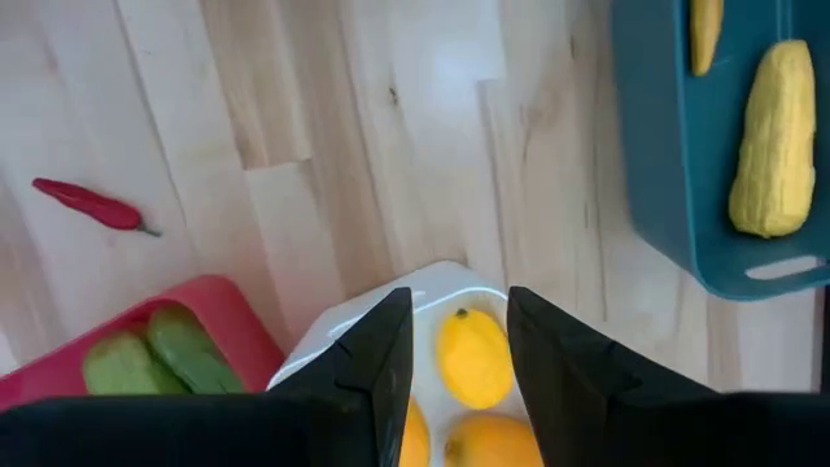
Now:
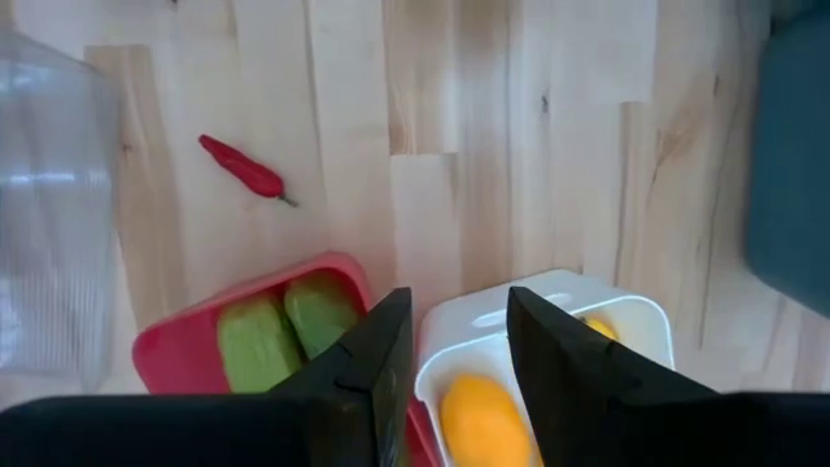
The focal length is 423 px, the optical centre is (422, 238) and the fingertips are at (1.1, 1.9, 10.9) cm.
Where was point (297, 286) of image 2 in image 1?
[159, 316]
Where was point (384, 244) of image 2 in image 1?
[258, 261]
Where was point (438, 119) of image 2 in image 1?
[286, 128]
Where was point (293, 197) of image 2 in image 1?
[154, 227]
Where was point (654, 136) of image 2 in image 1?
[516, 112]
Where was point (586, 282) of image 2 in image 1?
[455, 273]
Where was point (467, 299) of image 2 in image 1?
[351, 303]
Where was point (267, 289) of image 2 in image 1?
[132, 323]
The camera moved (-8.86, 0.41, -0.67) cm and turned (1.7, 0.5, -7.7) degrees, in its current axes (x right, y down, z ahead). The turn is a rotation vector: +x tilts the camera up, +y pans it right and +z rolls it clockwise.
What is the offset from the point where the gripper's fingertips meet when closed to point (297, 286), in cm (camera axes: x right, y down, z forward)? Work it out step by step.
Same point in image 1: (159, 316)
Lens distortion: small
Corrected for the turn = (159, 316) rotated by (-1.7, -0.5, 7.7) degrees = (144, 293)
Shift in x = 144 - 297 = -153 px
Pixels from centre = 144 - 422 = -278 px
Depth = (focal length * move right - pixels from centre * move ahead) / shift = (423 * (-8.86) - (-278) * (-0.67)) / (-153) = (-3747.78 - 186.26) / (-153) = -3934.04 / (-153) = 25.7 cm
Right of the camera = (x - centre x) * depth / focal length = (297 - 422) * 25.7 / 423 = -7.6 cm
Down from the camera = (y - centre y) * depth / focal length = (286 - 238) * 25.7 / 423 = 2.9 cm
Offset = (right, down, depth) - fingertips = (-7.6, 2.9, 25.7) - (1.1, 1.9, 10.9) = (-8.7, 1.0, 14.8) cm
If I closed now, would that point be between the fingertips? no
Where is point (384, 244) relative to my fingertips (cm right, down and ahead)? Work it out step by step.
Same point in image 1: (258, 261)
Lens distortion: small
Corrected for the turn = (258, 261) rotated by (-1.7, -0.5, 7.7) degrees = (251, 251)
Shift in x = 251 - 384 = -133 px
Pixels from centre = 251 - 422 = -171 px
Depth = (focal length * move right - pixels from centre * move ahead) / shift = (423 * (-8.86) - (-171) * (-0.67)) / (-133) = (-3747.78 - 114.57) / (-133) = -3862.35 / (-133) = 29.0 cm
Right of the camera = (x - centre x) * depth / focal length = (384 - 422) * 29.0 / 423 = -2.6 cm
Down from the camera = (y - centre y) * depth / focal length = (244 - 238) * 29.0 / 423 = 0.4 cm
Offset = (right, down, depth) - fingertips = (-2.6, 0.4, 29.0) - (1.1, 1.9, 10.9) = (-3.7, -1.5, 18.1) cm
If I closed now, would that point be between the fingertips? no
